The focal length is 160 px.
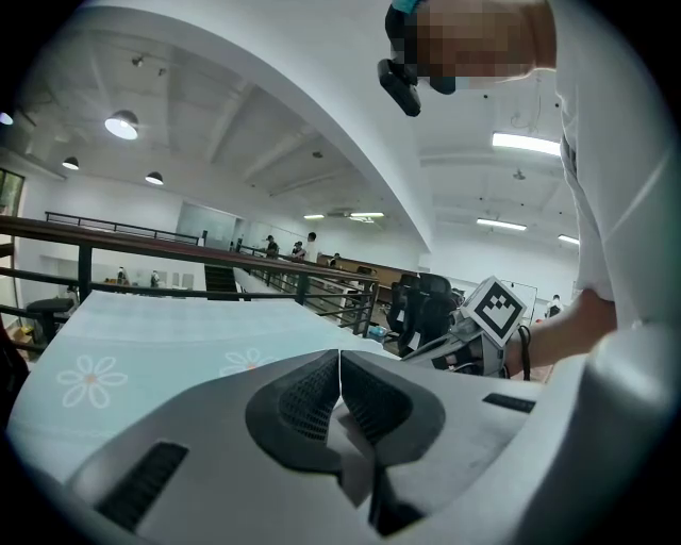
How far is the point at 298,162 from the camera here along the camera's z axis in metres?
3.802

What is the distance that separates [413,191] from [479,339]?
10.416 ft

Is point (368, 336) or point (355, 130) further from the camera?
point (368, 336)

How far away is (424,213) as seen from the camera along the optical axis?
3414 millimetres

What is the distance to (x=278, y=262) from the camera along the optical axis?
40.18 inches

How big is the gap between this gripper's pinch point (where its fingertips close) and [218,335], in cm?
51.9

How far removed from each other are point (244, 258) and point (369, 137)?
169.4 centimetres

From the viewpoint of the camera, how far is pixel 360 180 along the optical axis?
3.978m

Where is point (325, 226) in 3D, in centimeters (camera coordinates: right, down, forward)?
(-62.4, -194.0, 658.7)

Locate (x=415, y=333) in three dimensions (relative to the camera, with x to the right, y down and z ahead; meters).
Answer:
(0.689, 0.561, 1.337)

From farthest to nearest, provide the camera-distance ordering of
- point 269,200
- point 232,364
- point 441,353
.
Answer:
point 269,200, point 232,364, point 441,353

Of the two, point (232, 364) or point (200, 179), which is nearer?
point (232, 364)

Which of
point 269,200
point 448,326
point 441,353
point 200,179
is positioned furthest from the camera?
point 269,200

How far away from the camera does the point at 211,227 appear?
476.2 centimetres

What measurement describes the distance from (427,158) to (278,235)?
5112 mm

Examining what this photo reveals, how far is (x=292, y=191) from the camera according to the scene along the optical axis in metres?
5.577

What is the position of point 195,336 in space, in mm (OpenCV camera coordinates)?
(-429, 192, 363)

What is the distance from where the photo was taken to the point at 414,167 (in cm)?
251.5

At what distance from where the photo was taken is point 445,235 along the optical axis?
456.2 cm

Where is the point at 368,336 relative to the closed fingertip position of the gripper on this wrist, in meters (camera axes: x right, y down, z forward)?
(0.396, 0.857, 2.044)

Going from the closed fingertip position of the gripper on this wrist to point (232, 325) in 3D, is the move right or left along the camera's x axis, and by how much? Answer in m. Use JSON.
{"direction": "left", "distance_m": 0.399}

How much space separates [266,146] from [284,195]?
2.770 m

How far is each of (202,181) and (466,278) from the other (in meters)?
9.004

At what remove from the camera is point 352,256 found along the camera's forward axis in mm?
6001

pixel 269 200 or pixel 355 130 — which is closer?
pixel 355 130

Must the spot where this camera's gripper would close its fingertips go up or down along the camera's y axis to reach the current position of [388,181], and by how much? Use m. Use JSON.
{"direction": "up", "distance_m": 1.212}

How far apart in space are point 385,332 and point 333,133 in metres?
2.327
